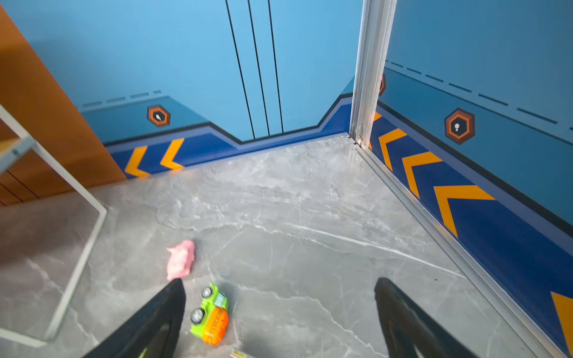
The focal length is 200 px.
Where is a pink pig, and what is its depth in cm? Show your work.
Pixel: (182, 257)
Edge pixels: (169, 260), (193, 260)
Size in the image = 193 - 169 = 24 px
Physical size ≈ 3.1 cm
Depth = focal length · physical size / size in the image = 200 · 3.1 / 24 = 25.8 cm
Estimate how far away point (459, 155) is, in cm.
29.1
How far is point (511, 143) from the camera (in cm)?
22.9
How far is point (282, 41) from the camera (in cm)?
39.3
